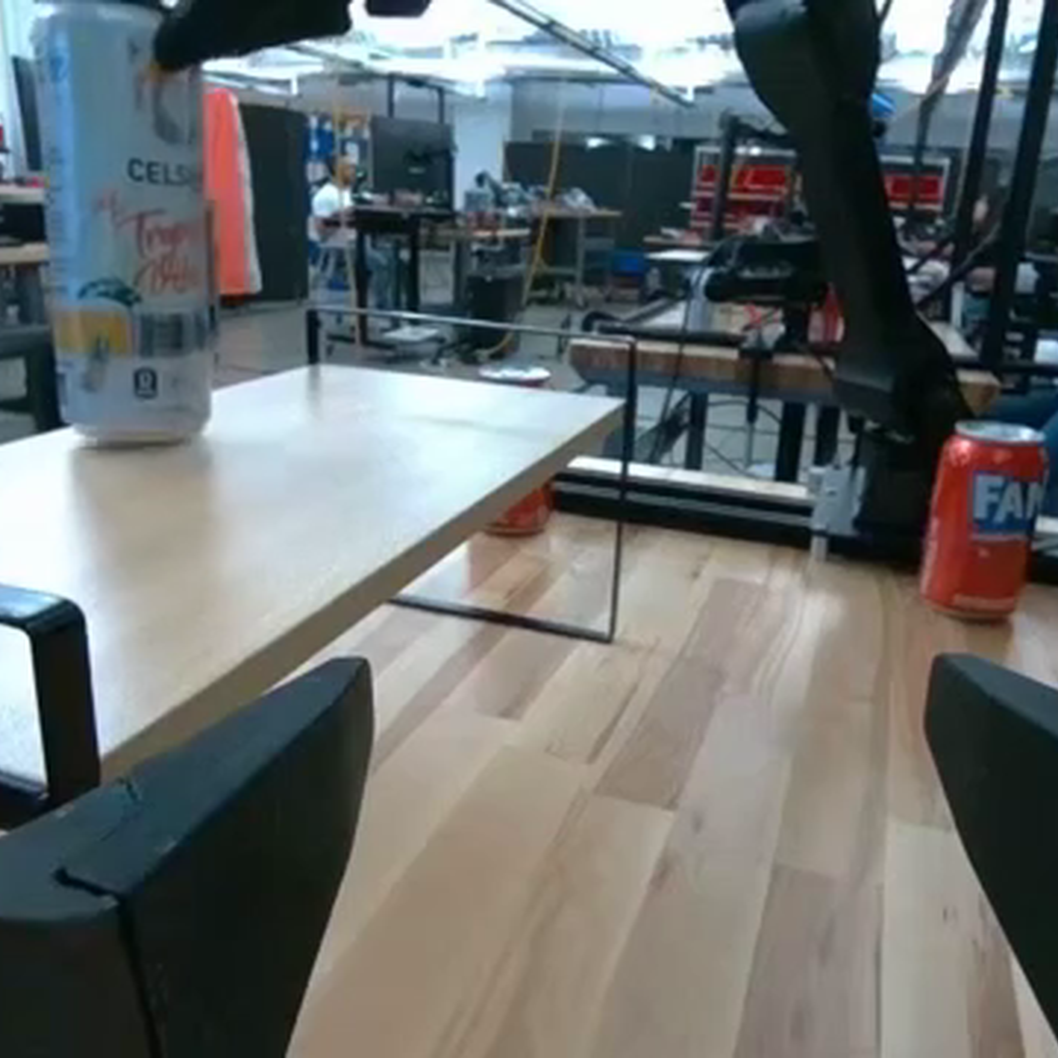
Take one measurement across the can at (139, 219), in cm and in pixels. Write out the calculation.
Physical size ≈ 5.4 cm
Edge pixels: (49, 226), (207, 215)
Size in the image = sqrt((207 - 49)^2 + (226 - 215)^2) = 158 px
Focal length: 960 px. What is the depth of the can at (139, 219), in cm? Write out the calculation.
Depth = focal length * physical size / size in the image = 960 * 5.4 / 158 = 32.8 cm
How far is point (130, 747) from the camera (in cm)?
18.6
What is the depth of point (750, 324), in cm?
204.9
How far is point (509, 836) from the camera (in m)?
0.396
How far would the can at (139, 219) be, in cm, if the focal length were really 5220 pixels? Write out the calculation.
Depth = focal length * physical size / size in the image = 5220 * 5.4 / 158 = 178.4 cm
